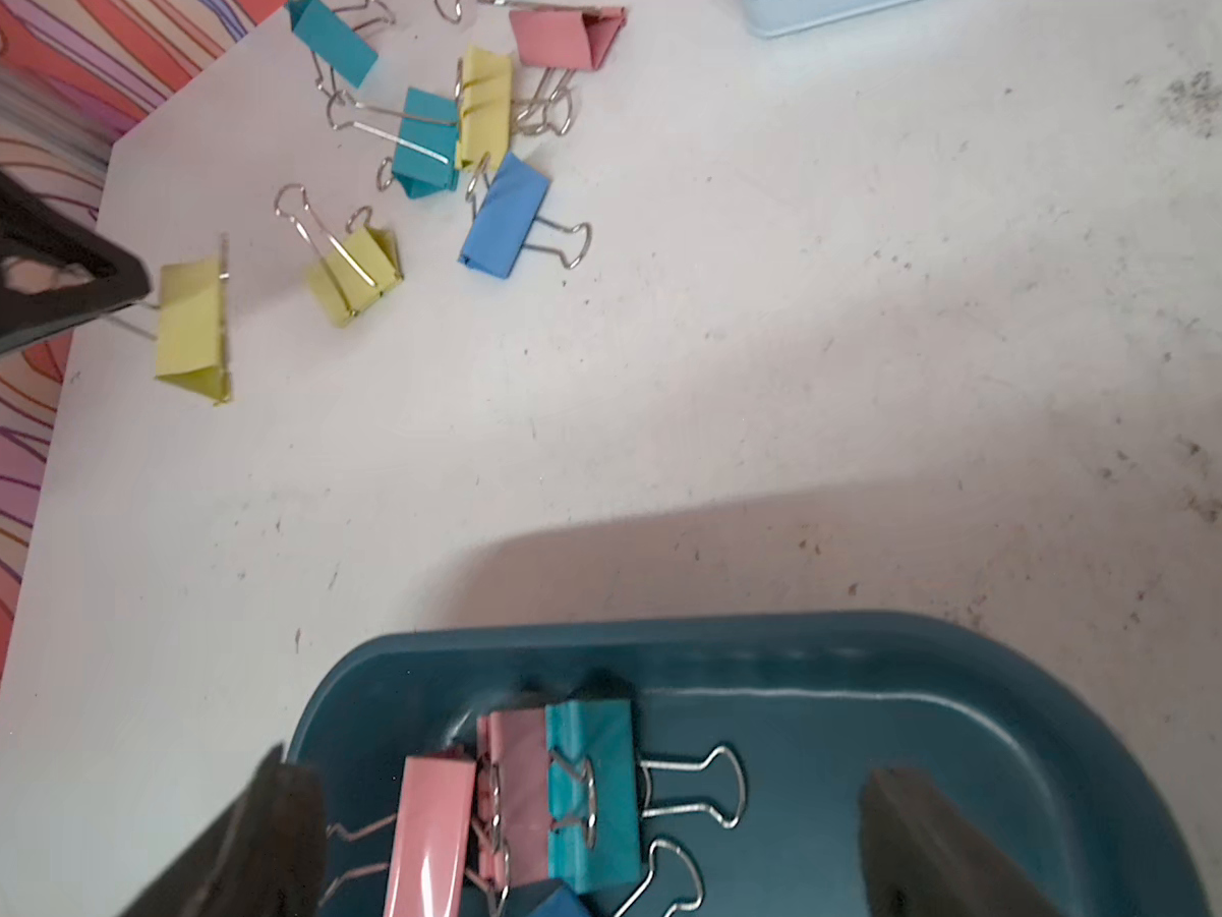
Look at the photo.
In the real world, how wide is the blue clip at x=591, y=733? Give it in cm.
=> around 3 centimetres
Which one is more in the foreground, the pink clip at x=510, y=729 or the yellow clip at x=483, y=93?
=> the pink clip
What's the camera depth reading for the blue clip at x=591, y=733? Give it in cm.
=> around 23 centimetres
